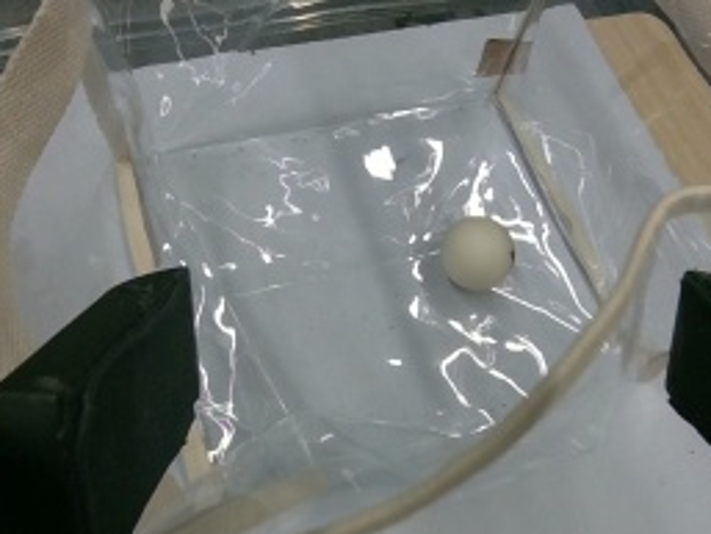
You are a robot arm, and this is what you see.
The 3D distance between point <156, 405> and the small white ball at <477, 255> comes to two hundred seventy-three millimetres.
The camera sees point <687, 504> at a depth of three hundred one millimetres.
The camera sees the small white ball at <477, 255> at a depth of three hundred thirty-six millimetres.
